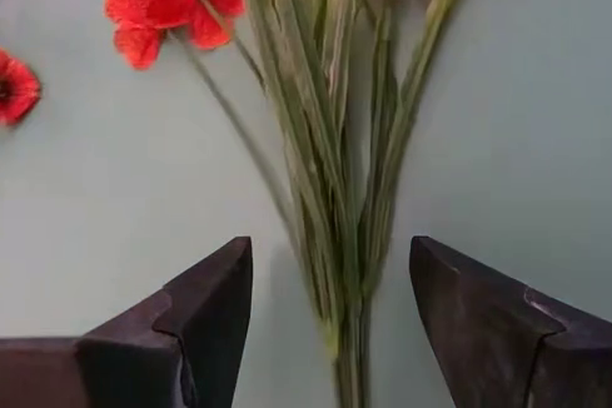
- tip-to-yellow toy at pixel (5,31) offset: yellow toy not found
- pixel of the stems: (347,321)
